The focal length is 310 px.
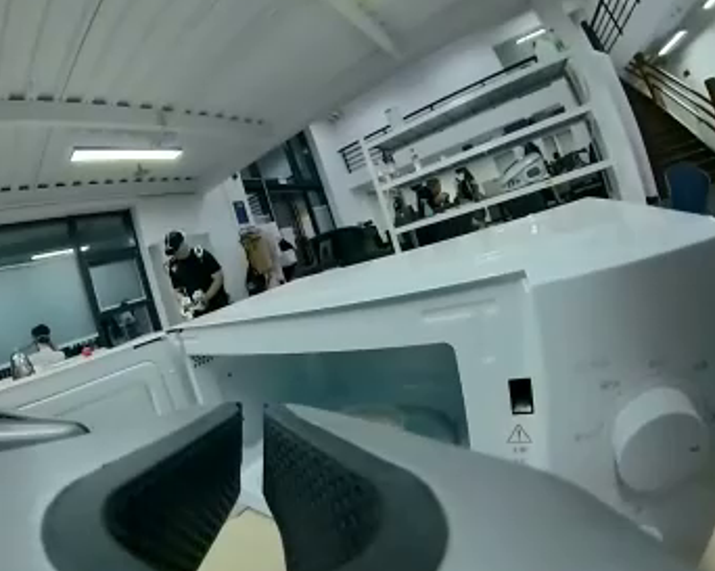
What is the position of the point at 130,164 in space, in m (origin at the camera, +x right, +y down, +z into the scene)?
(-2.919, -1.602, 3.253)

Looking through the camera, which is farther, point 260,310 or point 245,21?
point 245,21

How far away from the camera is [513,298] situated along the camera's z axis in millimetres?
161

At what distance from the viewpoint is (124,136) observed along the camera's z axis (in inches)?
102.30

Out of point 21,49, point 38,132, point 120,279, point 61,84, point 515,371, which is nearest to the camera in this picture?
point 515,371

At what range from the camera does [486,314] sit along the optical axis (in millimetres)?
170

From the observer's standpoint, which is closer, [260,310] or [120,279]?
[260,310]

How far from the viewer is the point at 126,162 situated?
3144 mm

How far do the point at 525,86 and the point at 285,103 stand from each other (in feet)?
8.651

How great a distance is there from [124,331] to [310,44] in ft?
14.533

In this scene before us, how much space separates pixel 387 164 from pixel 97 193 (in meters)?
3.877

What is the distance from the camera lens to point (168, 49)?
68.54 inches

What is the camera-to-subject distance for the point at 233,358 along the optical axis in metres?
0.384

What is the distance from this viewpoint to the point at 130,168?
3346mm

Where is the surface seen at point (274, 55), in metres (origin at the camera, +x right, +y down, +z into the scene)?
(-0.650, -2.155, 2.456)

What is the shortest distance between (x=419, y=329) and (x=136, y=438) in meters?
0.154

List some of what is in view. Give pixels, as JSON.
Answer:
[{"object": "control knob", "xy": [659, 442]}]

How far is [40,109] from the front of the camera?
4.674 feet
